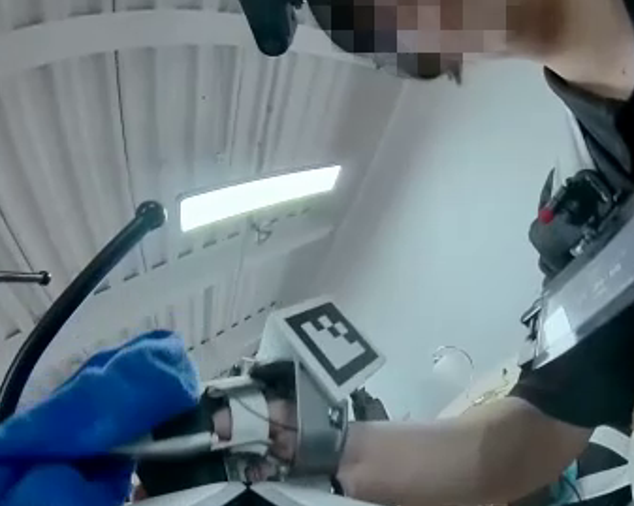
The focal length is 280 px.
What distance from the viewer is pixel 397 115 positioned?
2.551 meters

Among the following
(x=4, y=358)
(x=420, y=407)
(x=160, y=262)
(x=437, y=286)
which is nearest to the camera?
(x=4, y=358)

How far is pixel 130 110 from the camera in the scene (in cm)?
134.1

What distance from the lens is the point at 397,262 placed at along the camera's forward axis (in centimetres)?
302.2

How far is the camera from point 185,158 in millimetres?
1809

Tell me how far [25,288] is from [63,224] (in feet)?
1.748

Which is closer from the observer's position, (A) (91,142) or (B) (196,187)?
(A) (91,142)

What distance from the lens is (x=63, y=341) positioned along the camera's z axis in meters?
1.424

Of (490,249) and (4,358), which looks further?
(490,249)

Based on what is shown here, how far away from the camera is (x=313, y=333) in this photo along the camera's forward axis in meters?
0.176

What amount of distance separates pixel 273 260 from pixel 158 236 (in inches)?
69.16

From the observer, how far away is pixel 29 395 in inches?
59.62

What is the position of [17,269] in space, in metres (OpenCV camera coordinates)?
(-1.767, -0.041, 1.154)

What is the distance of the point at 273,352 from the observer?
0.576ft

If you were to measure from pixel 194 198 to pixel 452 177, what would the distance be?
81.03 inches

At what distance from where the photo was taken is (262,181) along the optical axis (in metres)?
1.609

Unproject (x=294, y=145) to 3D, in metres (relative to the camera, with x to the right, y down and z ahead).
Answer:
(-0.169, -0.940, 2.557)

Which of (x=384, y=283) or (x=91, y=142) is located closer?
(x=91, y=142)

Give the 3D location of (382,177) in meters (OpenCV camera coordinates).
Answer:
(0.625, -0.718, 2.848)

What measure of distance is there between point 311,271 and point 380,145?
71.69 inches

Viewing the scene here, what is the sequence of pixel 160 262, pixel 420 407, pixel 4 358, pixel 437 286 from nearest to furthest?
pixel 4 358, pixel 160 262, pixel 437 286, pixel 420 407

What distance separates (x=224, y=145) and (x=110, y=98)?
2.864 ft

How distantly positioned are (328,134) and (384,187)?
0.714m
